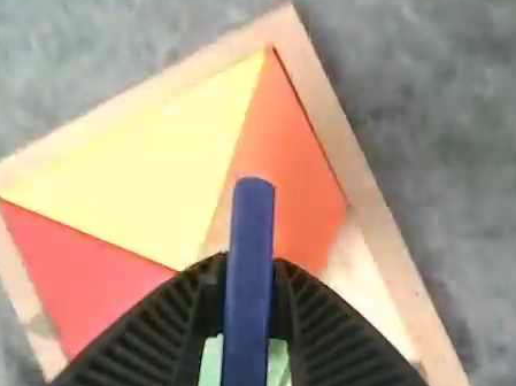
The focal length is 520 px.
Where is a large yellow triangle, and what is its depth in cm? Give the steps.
Position in the image: (140, 187)
Edges: (128, 118), (201, 244)
Size in the image = sqrt((201 - 128)**2 + (244 - 118)**2) = 146 px
True size ~ 4.4 cm
Depth = focal length * true size / size in the image = 520 * 4.4 / 146 = 15.7 cm
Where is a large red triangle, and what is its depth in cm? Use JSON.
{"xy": [86, 279], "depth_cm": 16.3}
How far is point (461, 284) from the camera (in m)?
0.149
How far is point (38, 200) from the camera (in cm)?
16.5
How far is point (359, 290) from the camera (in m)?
0.153
